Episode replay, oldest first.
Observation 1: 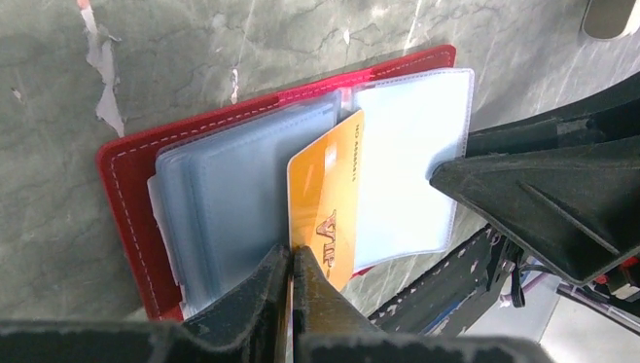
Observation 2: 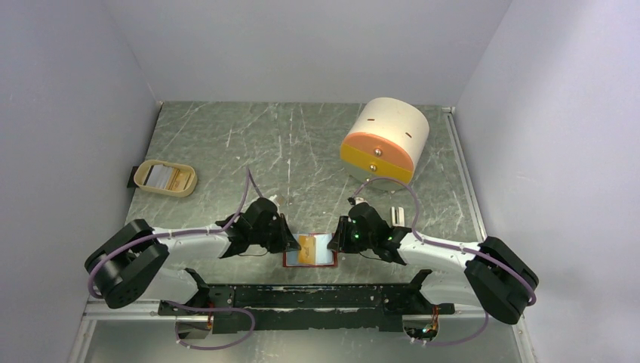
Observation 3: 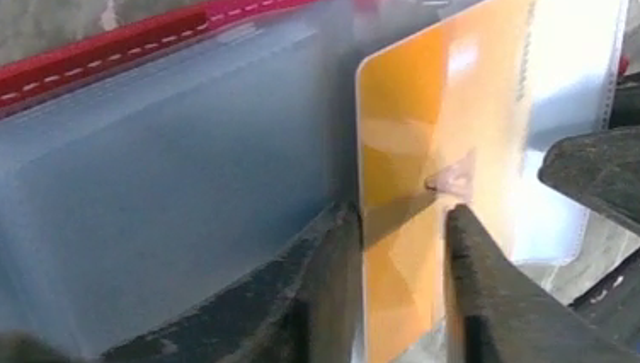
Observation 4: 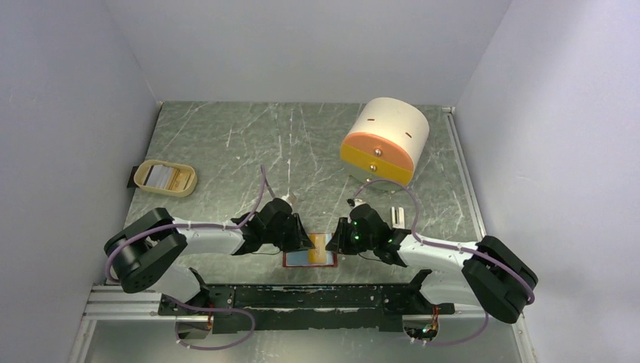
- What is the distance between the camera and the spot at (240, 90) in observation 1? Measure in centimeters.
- about 13.0 cm
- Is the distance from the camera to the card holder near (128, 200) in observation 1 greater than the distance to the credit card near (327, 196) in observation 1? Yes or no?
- no
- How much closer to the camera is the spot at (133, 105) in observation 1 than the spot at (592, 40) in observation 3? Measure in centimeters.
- 5.0 cm
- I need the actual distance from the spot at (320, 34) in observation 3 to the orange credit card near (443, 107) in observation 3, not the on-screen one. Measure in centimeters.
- about 3.3 cm
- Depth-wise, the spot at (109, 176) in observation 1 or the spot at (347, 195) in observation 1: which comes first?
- the spot at (109, 176) in observation 1
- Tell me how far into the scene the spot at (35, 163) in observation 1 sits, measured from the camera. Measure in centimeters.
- about 9.7 cm
